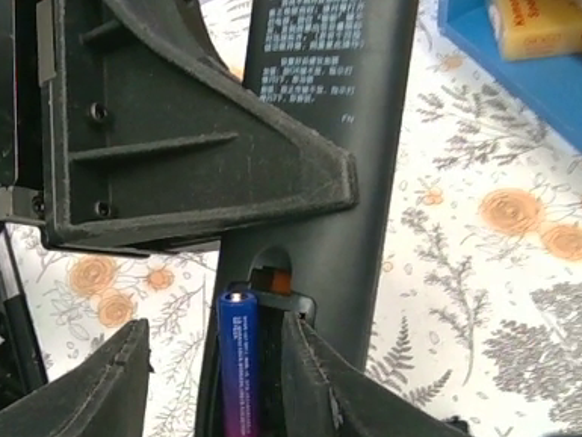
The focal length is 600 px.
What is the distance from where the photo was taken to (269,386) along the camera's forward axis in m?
0.16

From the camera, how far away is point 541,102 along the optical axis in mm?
462

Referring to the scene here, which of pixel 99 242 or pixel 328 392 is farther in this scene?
pixel 99 242

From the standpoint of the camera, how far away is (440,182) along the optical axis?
0.45m

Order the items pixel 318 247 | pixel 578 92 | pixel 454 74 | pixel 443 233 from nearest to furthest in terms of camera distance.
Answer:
pixel 318 247, pixel 443 233, pixel 578 92, pixel 454 74

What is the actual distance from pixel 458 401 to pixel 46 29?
0.29 m

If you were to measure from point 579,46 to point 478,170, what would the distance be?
0.415 feet

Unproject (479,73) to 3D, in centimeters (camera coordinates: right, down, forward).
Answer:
(15.0, -11.6, 50.5)

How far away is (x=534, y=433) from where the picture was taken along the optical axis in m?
0.33

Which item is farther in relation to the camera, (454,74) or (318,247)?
(454,74)

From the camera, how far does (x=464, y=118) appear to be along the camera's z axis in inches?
18.77

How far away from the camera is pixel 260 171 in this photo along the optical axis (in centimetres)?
15.5

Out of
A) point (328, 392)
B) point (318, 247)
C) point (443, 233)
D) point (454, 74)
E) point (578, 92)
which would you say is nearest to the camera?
point (328, 392)

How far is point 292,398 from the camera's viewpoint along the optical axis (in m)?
0.13

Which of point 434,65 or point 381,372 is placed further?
point 434,65

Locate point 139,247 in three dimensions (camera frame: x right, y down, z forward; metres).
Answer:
(-0.049, 0.009, 0.188)

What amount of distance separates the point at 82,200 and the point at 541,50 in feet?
1.37

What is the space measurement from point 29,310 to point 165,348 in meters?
0.12

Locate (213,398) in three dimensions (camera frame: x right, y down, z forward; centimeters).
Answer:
(-2.2, 5.0, 16.2)

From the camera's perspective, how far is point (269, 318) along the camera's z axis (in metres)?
0.16

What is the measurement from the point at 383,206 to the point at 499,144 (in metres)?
0.33

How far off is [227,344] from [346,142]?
2.37 inches

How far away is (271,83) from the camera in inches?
6.45
